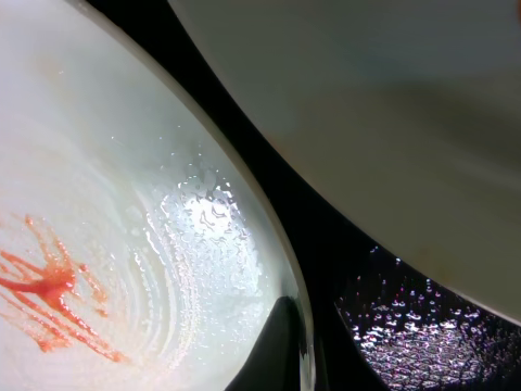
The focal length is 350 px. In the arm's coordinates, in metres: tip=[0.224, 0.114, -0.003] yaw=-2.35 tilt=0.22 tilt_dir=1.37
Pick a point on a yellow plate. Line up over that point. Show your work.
Yellow plate: pixel (441, 141)
Where the gripper would land: (298, 307)
Offset right in the picture ≈ 0.029 m
Offset up in the picture ≈ 0.051 m
Picture right, in the arm's axes = (cos(yaw), sin(yaw)) = (cos(-2.35), sin(-2.35)) = (-0.703, -0.711)
Picture up, in the arm's axes = (-sin(yaw), cos(yaw)) = (0.711, -0.703)
Move = offset right * picture right + offset up * picture up = 0.029 * (-0.703, -0.711) + 0.051 * (0.711, -0.703) = (0.016, -0.056) m
Goal = tip + move = (0.224, 0.114) + (0.016, -0.056) = (0.240, 0.058) m
Length of the move = sqrt(0.016^2 + (-0.056)^2) = 0.058 m
Already lined up (within 0.02 m)? 0.058 >= 0.02, so no
